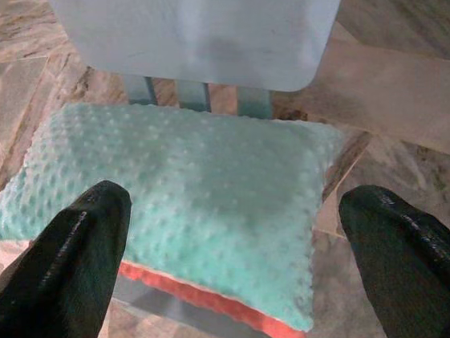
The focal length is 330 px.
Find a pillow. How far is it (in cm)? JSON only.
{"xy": [224, 188], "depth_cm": 34.2}
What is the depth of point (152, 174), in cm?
36.4
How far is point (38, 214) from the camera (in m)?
0.392
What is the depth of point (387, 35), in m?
0.995
